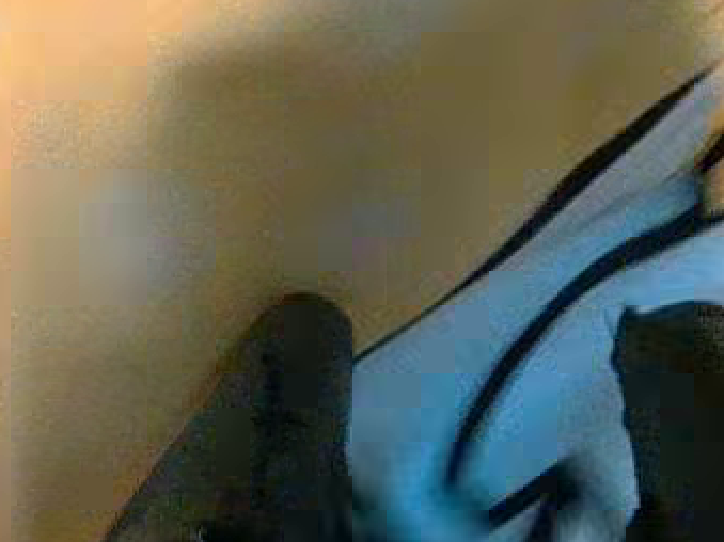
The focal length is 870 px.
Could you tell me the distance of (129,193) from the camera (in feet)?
0.313

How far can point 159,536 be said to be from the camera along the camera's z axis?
2.61 inches

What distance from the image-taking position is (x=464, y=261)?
0.406 feet

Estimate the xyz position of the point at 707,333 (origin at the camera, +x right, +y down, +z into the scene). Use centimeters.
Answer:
(3.5, 0.6, 8.6)

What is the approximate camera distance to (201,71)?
9.6 centimetres

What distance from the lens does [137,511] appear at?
2.75 inches

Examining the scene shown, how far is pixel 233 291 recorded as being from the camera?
0.320ft

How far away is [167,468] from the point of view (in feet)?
0.241

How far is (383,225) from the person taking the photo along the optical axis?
0.110 m

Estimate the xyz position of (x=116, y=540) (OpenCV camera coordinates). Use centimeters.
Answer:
(-1.9, 2.1, 6.8)

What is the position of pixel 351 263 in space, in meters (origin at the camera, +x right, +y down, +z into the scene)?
(-0.001, -0.001, 0.109)

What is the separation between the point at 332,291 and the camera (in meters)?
0.107
